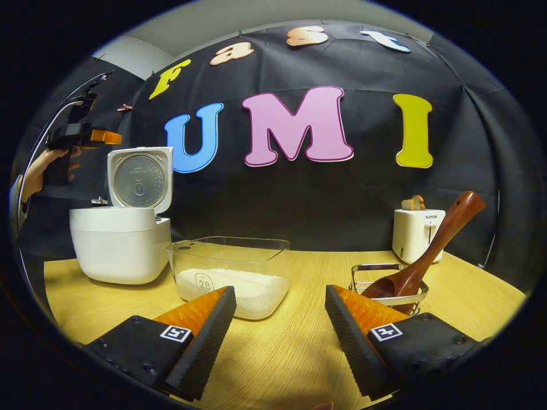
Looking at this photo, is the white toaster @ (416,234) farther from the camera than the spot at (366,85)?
Nope.
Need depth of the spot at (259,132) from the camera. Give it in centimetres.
57.8
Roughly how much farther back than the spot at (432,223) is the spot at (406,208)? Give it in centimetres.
12.6
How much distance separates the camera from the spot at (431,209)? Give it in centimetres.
46.9
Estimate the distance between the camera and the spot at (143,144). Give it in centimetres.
73.4
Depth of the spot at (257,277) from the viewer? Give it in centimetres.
22.6
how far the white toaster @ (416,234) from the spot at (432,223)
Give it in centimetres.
5.6
